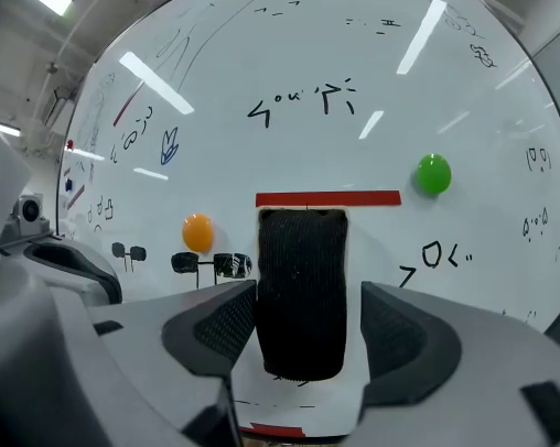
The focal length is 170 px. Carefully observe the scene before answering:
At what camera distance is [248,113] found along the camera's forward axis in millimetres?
122

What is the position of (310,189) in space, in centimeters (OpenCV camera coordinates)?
(2.1, -2.4, 11.4)

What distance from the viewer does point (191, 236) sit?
0.419ft

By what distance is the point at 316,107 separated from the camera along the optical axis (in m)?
0.109

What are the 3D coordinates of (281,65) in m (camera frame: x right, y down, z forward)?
(-0.003, -0.143, 0.113)

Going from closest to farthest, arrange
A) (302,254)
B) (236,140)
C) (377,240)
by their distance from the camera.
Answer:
1. (302,254)
2. (377,240)
3. (236,140)

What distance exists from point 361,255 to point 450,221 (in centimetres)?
7.9

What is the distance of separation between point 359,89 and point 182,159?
0.168m

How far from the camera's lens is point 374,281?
0.107m

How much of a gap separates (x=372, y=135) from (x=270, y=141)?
78mm

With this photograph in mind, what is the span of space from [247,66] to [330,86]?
0.086 m

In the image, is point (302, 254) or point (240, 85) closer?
point (302, 254)

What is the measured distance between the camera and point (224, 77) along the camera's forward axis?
126 mm

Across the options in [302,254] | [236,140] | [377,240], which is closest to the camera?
[302,254]

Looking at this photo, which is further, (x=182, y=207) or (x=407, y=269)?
(x=182, y=207)

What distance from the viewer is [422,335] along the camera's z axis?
0.126 ft

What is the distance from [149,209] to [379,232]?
0.209m

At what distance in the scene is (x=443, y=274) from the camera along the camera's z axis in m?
0.093

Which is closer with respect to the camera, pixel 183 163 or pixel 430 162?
pixel 430 162

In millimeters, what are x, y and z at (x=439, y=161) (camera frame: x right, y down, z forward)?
(114, -42, 81)

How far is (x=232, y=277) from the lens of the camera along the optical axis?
13.1cm

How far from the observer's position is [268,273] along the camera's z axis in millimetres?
93
